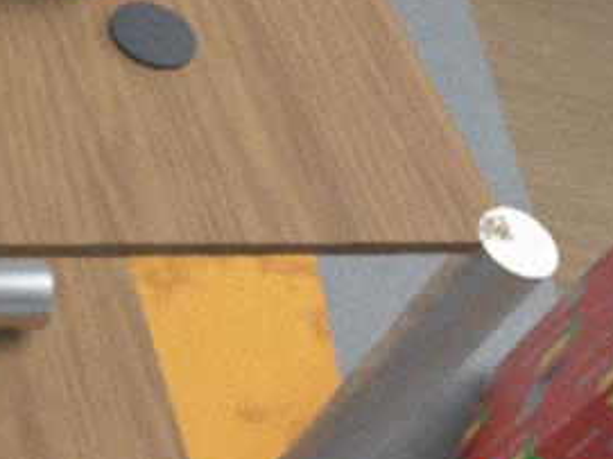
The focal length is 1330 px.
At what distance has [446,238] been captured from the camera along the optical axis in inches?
13.30

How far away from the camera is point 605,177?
104.19 inches

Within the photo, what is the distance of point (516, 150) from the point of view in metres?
2.588

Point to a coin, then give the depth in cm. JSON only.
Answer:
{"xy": [152, 35], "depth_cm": 33.6}

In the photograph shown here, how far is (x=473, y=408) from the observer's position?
2.839ft

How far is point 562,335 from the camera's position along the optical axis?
781 mm

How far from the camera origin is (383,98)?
36.2 centimetres
